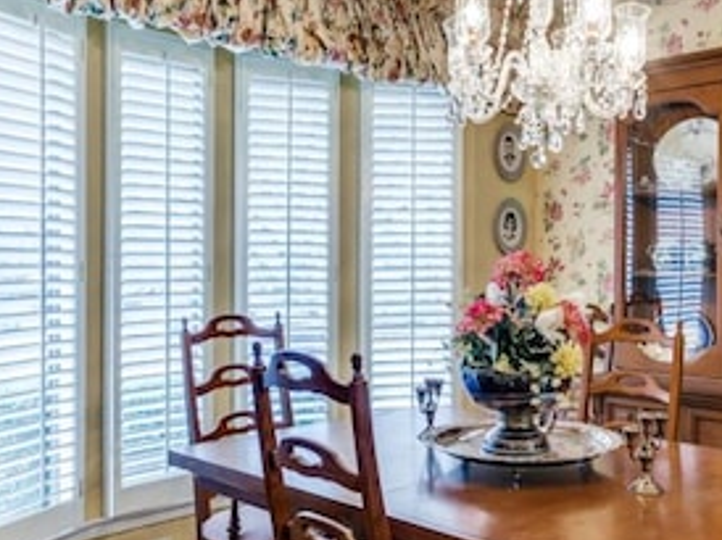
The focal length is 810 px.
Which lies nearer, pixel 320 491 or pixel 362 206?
pixel 320 491

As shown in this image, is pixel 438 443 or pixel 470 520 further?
pixel 438 443

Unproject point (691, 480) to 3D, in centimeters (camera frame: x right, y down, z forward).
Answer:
(80, 51, 185)

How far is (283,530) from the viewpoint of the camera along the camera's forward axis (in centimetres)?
177

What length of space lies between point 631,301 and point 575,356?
160 cm

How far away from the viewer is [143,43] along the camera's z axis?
10.6 ft

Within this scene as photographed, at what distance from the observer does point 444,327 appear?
3.91 m

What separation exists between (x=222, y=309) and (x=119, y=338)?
0.42 metres

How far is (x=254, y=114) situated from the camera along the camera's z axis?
11.4 ft

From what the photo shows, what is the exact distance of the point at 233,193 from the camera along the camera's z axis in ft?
11.3

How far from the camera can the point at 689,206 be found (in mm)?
3276

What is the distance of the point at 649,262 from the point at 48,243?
7.78ft

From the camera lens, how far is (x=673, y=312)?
10.9ft

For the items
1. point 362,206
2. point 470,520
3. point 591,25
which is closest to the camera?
point 470,520

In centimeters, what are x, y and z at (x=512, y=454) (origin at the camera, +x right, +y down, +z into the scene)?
(39, 47, 199)

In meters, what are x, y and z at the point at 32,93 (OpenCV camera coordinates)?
(-1.08, -0.59, 2.95)

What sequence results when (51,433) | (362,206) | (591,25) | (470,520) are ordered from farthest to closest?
(362,206)
(51,433)
(591,25)
(470,520)

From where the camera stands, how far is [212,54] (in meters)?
3.38

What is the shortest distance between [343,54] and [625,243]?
56.8 inches

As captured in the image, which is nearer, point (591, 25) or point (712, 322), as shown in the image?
point (591, 25)

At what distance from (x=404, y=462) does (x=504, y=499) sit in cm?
41

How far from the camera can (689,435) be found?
117 inches

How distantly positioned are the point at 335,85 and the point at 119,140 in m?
0.97
